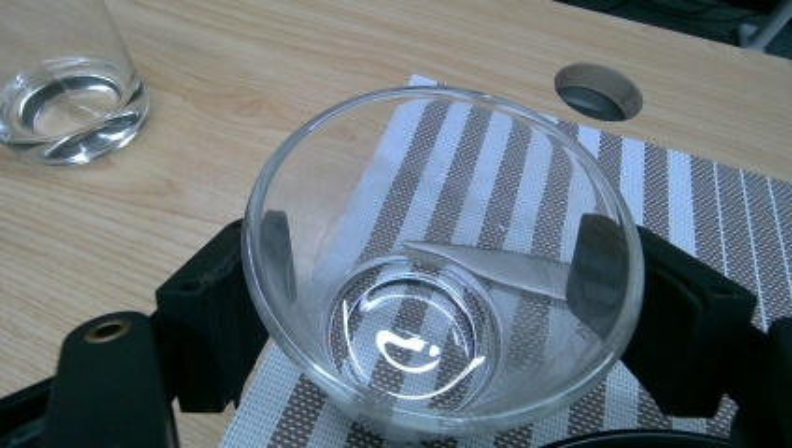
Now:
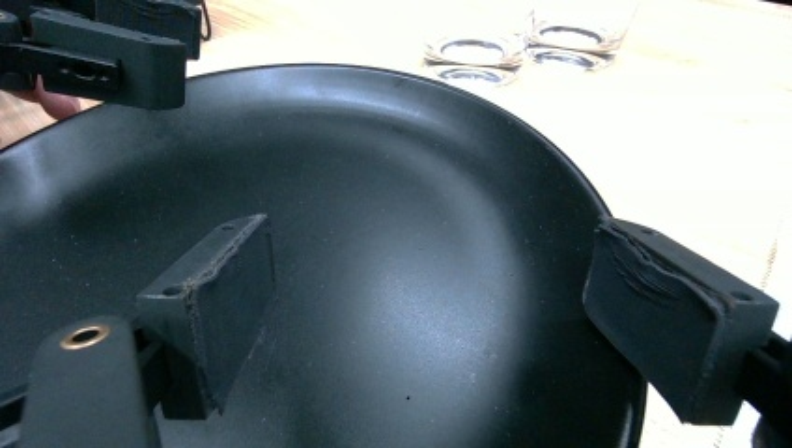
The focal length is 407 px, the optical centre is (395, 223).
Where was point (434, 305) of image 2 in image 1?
out of view
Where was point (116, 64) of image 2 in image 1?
moved
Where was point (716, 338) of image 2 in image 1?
on the gripper
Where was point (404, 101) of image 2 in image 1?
out of view
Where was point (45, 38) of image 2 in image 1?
moved
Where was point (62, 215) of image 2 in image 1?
out of view
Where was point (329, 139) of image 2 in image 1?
out of view
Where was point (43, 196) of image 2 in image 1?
out of view
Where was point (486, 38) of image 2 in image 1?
out of view
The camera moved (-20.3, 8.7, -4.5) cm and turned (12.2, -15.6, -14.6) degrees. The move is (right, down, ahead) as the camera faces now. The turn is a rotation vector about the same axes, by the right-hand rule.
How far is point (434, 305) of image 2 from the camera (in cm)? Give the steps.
Match in image 1: out of view, so can't triangulate
Estimated depth ≈ 12.0 cm
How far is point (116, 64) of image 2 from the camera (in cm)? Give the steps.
Match in image 1: it moved, so can't triangulate
Estimated depth ≈ 12.7 cm
